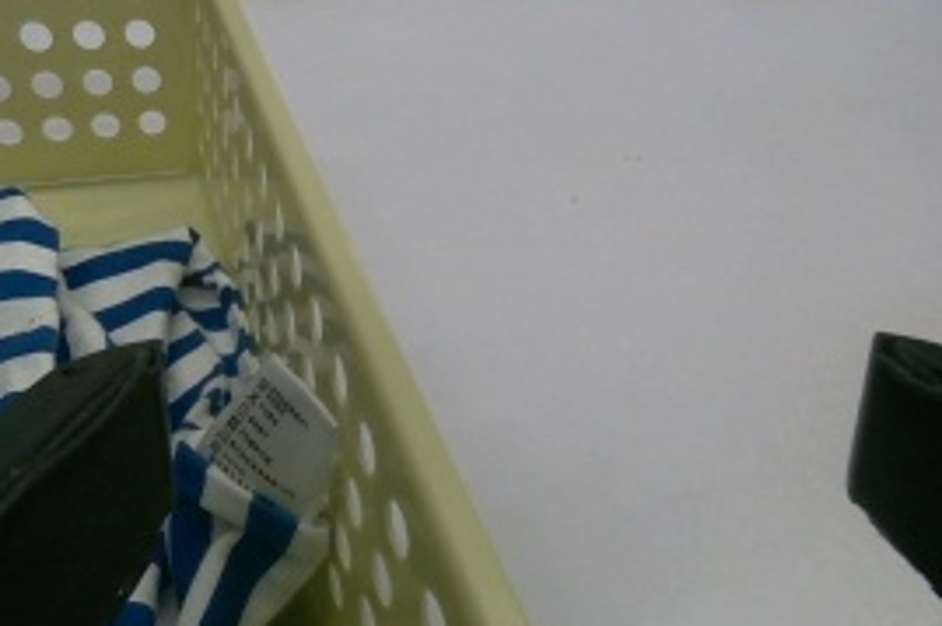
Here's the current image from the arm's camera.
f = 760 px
Gust hitting the small white printed care label at (274, 435) on its outward-facing side: would it move left or right in the photo?
Answer:
right
In normalised coordinates running from -1 at the right edge to +1 at the left edge, is the small white printed care label at (274, 435)'s horizontal coordinate negative or positive?
Answer:
positive
